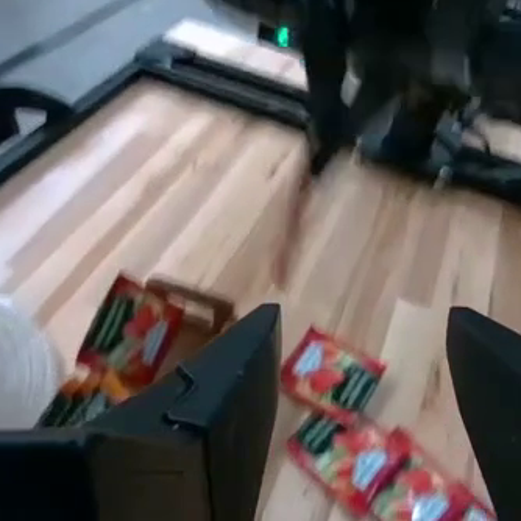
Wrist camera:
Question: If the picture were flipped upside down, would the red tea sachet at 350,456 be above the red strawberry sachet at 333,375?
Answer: Yes

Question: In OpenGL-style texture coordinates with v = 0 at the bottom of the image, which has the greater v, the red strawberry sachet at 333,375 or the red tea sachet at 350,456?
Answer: The red strawberry sachet

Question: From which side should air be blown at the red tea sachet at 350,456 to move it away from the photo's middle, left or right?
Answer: Left

